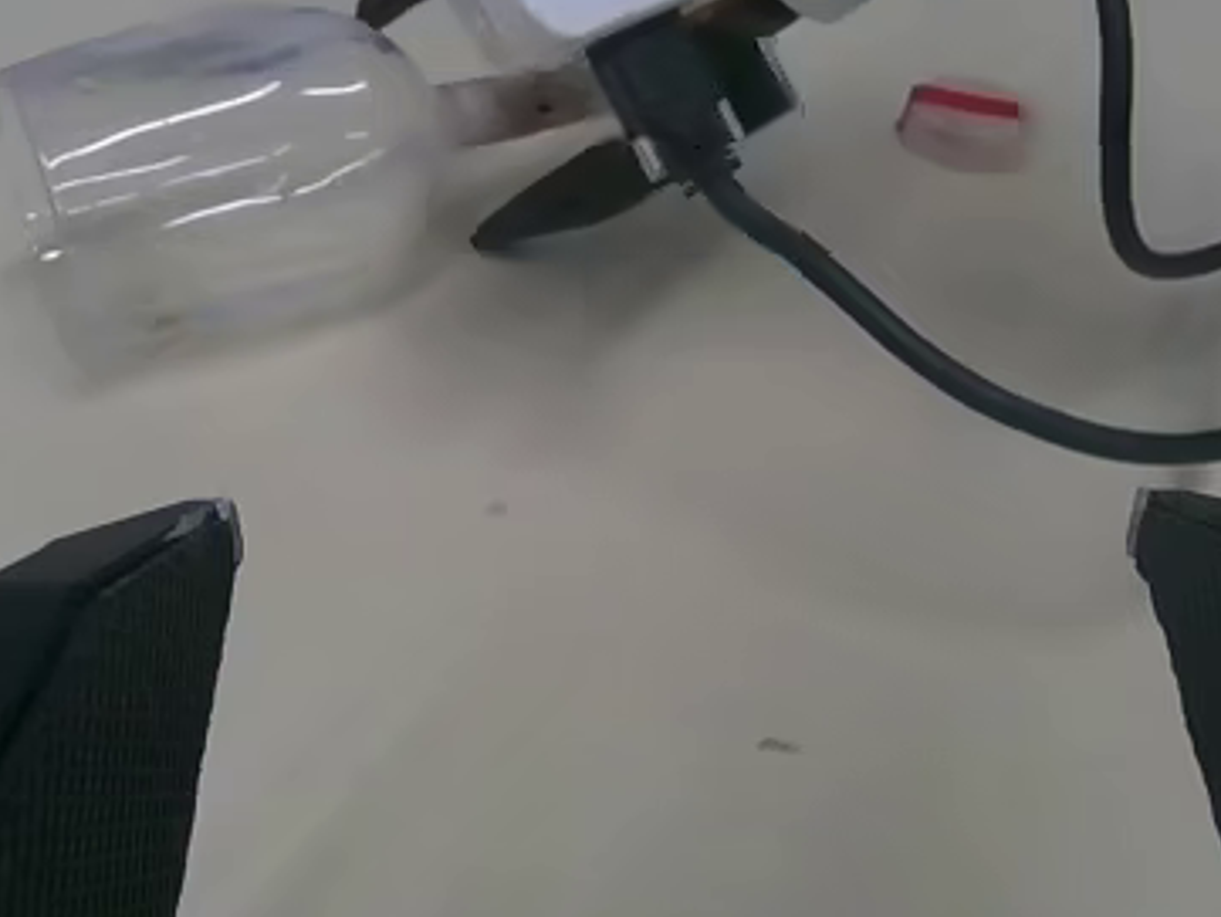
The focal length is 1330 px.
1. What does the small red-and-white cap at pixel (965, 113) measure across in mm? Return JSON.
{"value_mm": 40}
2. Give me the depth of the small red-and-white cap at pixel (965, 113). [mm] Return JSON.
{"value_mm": 400}
